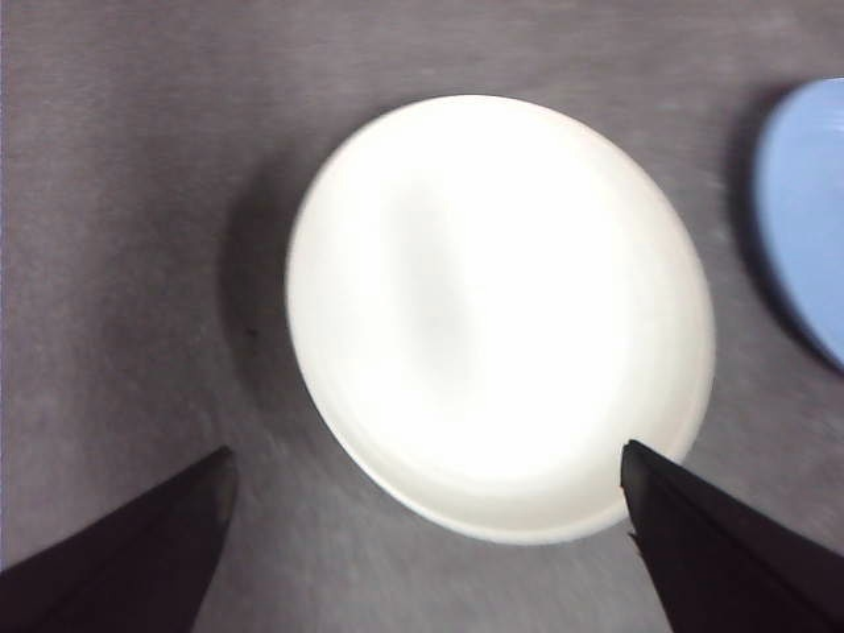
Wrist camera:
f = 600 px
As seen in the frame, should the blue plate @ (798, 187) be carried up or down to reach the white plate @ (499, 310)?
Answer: down
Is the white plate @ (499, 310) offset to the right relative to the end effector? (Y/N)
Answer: Y.
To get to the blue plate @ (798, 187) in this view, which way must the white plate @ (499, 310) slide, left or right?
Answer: right
